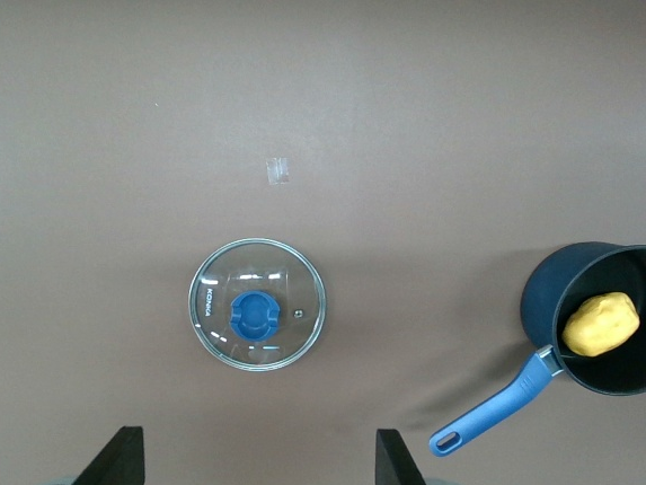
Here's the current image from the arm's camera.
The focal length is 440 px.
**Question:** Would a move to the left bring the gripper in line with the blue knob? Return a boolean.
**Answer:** true

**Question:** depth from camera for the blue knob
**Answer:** Close to 50.2 cm.

